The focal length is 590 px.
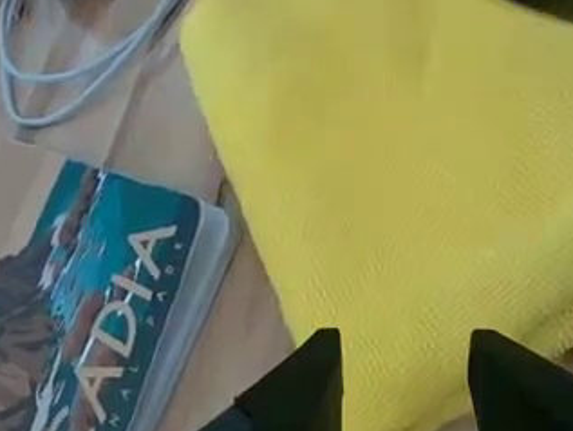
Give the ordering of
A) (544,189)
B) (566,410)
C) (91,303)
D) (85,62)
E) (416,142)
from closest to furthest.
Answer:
(566,410)
(544,189)
(416,142)
(91,303)
(85,62)

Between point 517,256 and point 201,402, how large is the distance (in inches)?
4.88

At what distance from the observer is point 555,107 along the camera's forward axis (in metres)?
0.156

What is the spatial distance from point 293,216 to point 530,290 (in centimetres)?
7.9

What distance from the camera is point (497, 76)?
0.171 metres

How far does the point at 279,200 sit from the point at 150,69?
0.465 ft

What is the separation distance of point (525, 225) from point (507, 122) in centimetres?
3.4

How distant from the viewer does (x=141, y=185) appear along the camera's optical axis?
249mm

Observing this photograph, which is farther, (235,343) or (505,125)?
(235,343)

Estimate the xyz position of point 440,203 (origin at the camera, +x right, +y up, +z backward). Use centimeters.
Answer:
(4.4, 0.3, -16.5)

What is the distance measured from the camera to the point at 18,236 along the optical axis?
29.4 cm

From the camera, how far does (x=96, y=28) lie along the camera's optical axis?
0.348 metres

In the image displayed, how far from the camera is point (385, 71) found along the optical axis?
19.6 cm

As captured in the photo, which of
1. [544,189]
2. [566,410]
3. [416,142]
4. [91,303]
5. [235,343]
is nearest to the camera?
[566,410]

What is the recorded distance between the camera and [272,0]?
233 mm

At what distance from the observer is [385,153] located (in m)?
0.183

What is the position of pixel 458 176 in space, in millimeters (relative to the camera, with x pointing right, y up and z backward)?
(50, 11, -165)

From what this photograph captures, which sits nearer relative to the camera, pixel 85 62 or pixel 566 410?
pixel 566 410

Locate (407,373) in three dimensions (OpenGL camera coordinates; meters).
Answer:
(0.032, -0.041, -0.148)

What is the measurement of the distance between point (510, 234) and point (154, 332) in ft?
0.428

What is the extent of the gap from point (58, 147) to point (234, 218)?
138mm

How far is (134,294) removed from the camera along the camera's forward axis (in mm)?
230

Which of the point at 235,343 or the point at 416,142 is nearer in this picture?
the point at 416,142
